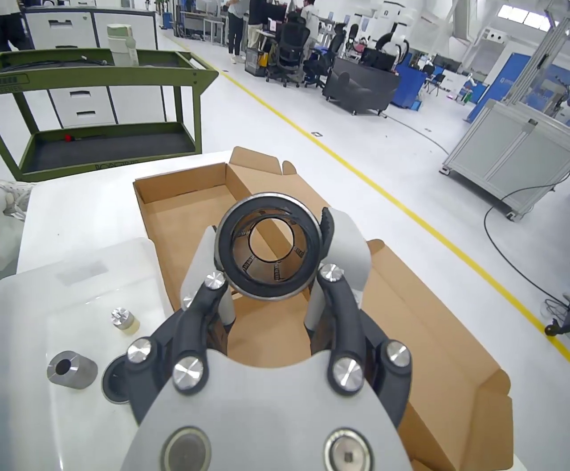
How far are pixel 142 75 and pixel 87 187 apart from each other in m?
0.416

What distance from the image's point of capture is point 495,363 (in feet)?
1.190

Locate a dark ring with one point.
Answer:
[111,382]

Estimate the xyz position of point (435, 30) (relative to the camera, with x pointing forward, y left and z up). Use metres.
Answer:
(5.490, -4.411, 5.581)

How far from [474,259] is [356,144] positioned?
5.448 feet

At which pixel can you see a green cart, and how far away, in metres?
(102,76), 0.595 metres

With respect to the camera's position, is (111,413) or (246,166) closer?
(111,413)

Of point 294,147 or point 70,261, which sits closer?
point 70,261

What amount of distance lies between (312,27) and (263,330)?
4.746m

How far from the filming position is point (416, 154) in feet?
8.967

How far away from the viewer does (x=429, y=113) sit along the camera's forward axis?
194.36 inches

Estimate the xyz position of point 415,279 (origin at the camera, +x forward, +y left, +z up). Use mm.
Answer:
(469, -302, -118)

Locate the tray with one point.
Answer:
[26,311]

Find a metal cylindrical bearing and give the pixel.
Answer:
(267, 293)

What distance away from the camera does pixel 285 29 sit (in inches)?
127.83

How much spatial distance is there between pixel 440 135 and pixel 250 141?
3803 mm

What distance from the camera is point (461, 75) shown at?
22.841ft

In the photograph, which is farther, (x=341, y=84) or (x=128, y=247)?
(x=341, y=84)

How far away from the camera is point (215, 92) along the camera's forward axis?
2.781 meters

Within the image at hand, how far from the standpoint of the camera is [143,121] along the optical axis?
1.615 meters

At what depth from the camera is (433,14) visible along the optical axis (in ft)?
17.298
